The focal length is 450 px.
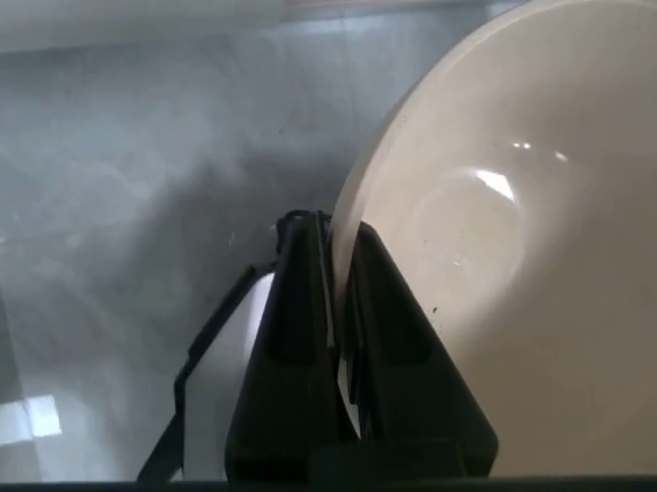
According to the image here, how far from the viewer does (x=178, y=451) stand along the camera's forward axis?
47.2 centimetres

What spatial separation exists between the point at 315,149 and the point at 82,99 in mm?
336

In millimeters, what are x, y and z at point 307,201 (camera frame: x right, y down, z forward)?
(-34, -69, 695)

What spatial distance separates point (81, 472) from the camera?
652 mm

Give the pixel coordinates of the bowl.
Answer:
(534,234)

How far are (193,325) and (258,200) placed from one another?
21.4cm

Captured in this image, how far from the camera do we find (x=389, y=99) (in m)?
0.713

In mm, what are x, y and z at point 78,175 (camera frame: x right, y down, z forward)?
(-350, -99, 605)

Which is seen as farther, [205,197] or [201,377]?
[205,197]

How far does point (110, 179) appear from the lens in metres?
0.616

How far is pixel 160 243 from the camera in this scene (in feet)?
2.108

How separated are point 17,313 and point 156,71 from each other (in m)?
0.397

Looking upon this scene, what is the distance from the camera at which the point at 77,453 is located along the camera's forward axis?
650 mm

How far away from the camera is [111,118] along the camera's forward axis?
0.609 meters

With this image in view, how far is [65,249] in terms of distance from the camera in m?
0.610

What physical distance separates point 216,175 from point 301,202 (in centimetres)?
13.4

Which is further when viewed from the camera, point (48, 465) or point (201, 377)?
point (48, 465)
